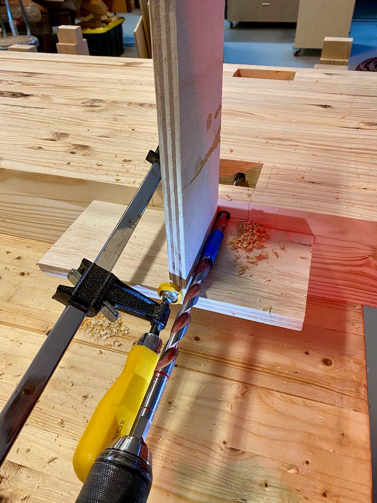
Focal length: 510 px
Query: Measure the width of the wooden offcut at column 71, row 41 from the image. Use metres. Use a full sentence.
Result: The breadth of the wooden offcut at column 71, row 41 is about 0.082 m.
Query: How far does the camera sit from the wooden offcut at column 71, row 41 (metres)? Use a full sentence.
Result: Along the camera's viewing axis, the wooden offcut at column 71, row 41 is 1.023 m out.
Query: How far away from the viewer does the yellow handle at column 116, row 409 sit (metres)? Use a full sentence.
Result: The distance between the lens and the yellow handle at column 116, row 409 is 0.351 m.
